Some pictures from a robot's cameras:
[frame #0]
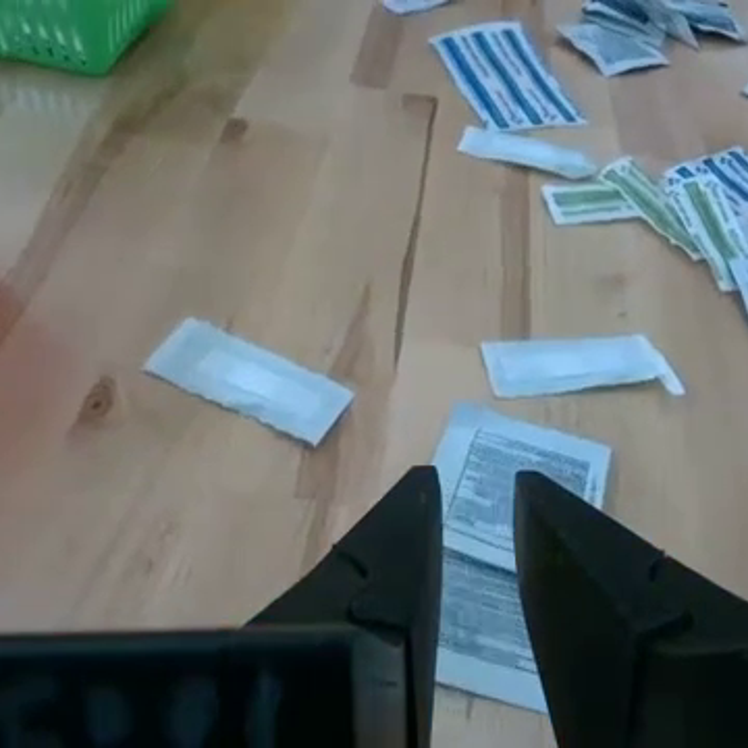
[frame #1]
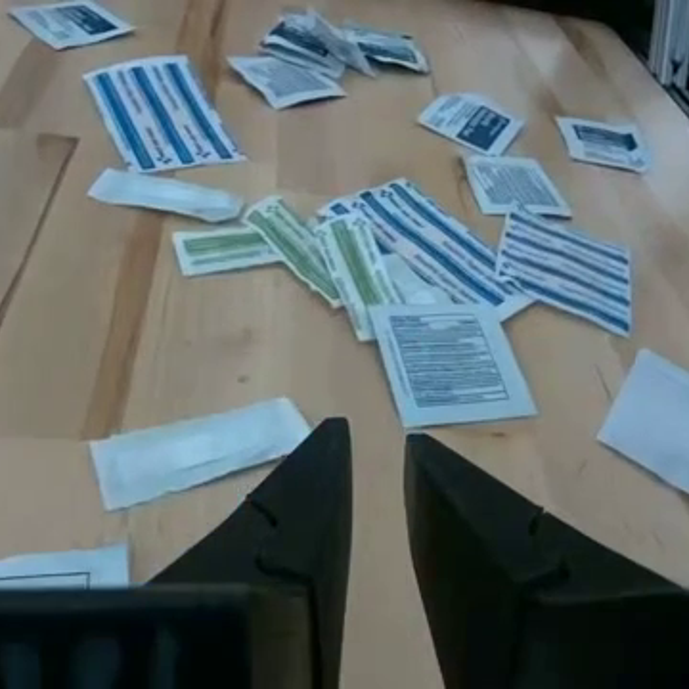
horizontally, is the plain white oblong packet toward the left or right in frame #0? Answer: left
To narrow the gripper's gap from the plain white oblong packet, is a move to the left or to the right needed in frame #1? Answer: left
